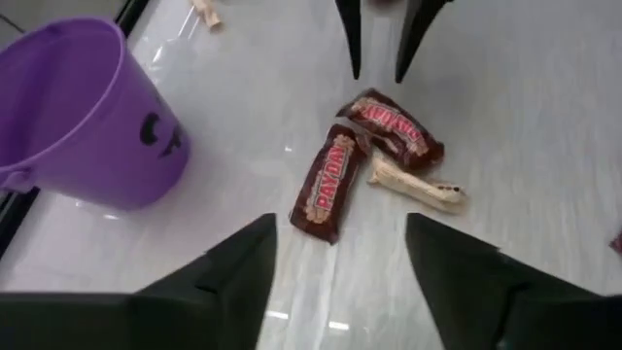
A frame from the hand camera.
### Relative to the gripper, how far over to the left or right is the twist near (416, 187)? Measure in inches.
2.6 right

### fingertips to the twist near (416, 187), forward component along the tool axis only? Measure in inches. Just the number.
4.8

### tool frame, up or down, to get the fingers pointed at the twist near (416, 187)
down

